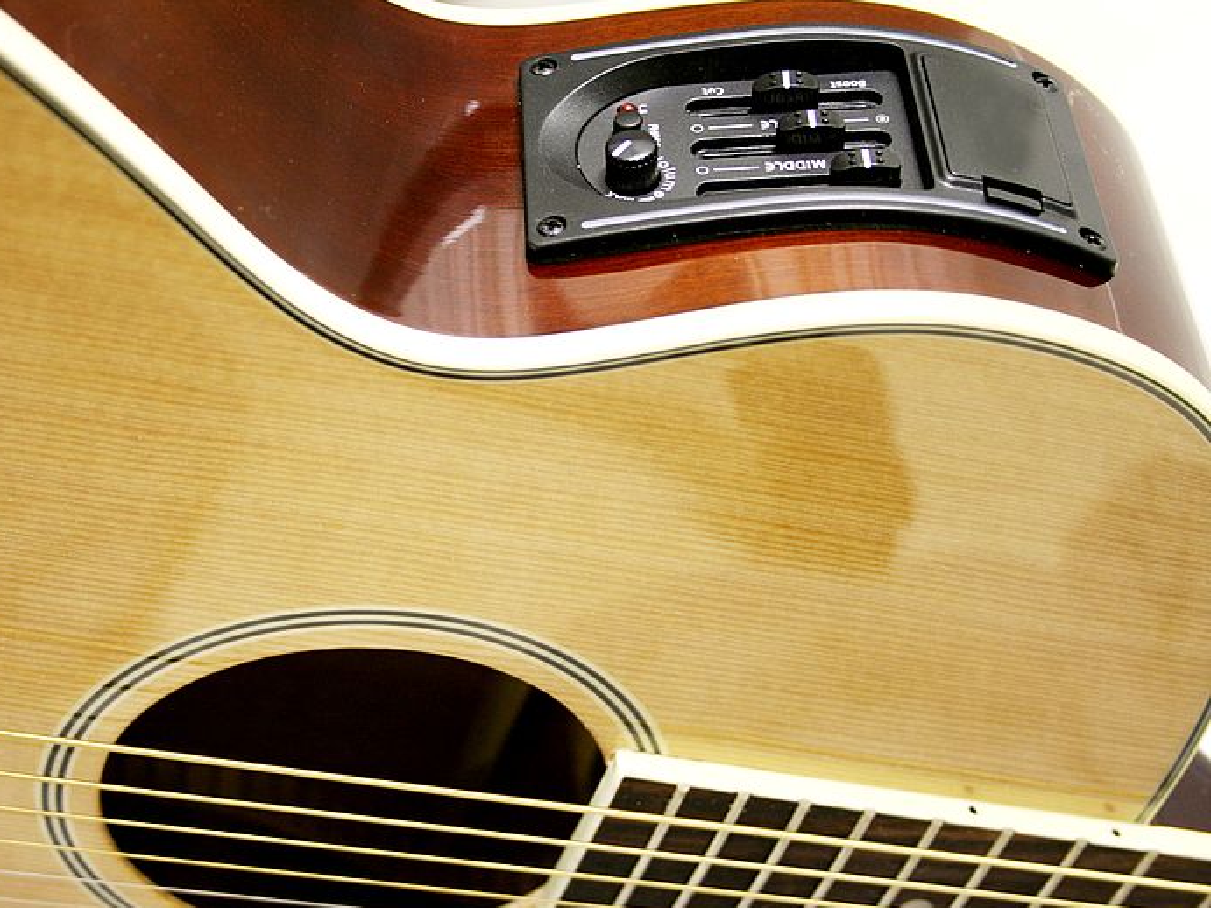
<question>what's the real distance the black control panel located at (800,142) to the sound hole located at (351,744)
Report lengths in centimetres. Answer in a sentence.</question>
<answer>A string stretched from the black control panel located at (800,142) to the sound hole located at (351,744) would measure 14.9 cm.</answer>
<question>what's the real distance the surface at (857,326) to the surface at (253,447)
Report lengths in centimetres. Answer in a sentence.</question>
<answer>A string stretched from the surface at (857,326) to the surface at (253,447) would measure 9.9 cm.</answer>
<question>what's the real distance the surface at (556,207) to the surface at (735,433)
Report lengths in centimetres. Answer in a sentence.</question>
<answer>A string stretched from the surface at (556,207) to the surface at (735,433) would measure 4.9 cm.</answer>
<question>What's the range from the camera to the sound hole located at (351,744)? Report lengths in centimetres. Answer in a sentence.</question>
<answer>In camera coordinates, the sound hole located at (351,744) has a depth of 44.1 cm.</answer>
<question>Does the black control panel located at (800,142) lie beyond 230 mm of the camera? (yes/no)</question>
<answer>yes</answer>
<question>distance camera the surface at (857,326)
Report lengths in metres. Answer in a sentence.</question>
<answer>Along the camera's viewing axis, the surface at (857,326) is 0.351 m out.</answer>
